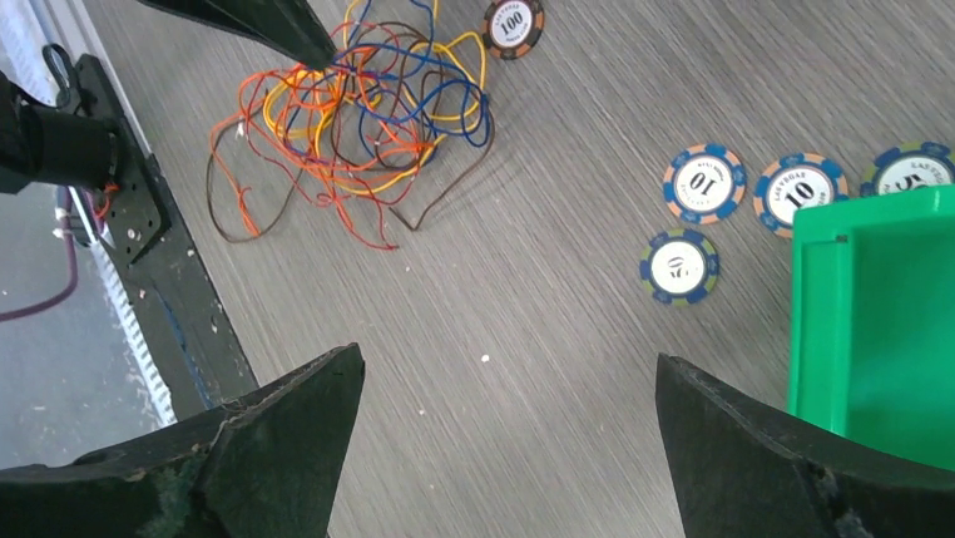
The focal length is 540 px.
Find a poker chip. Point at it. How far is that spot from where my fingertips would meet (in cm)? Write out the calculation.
Where the fingertips would meet: pixel (505, 364), depth ≈ 14.9 cm
Poker chip: pixel (703, 184), depth ≈ 27.4 cm
Ahead = object depth - fingertip depth = 27.4 - 14.9 = 12.5 cm
Right of the fingertips ≈ 9.8 cm
Down from the fingertips ≈ -7.6 cm
Total distance = sqrt(ahead^2 + right^2 + down^2) = sqrt(12.5^2 + 9.8^2 + (-7.6)^2) = 17.6 cm
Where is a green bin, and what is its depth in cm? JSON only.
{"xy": [918, 304], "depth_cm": 23.7}
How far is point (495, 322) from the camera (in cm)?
33.3
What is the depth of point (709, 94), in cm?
27.3
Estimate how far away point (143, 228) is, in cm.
47.0
